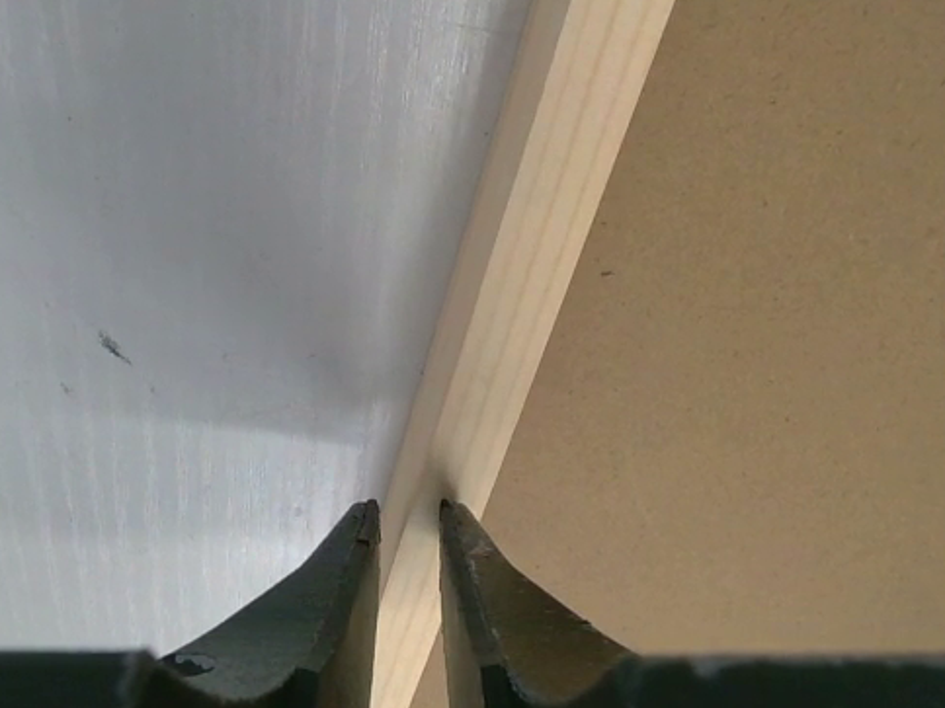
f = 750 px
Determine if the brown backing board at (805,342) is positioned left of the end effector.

No

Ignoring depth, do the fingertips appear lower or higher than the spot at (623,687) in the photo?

Higher

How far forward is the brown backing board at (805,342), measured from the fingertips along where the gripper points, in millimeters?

37 mm

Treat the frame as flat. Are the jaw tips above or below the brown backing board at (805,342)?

Below

